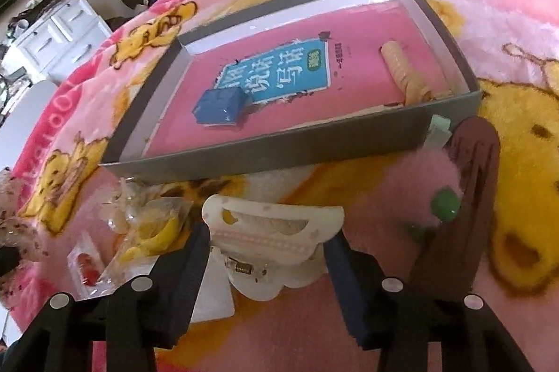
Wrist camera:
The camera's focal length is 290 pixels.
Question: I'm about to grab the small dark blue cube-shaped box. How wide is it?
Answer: 3.3 cm.

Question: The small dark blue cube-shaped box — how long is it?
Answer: 4.7 cm.

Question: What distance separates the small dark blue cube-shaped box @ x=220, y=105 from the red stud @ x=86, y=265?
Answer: 17.6 cm.

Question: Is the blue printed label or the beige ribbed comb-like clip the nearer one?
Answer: The beige ribbed comb-like clip.

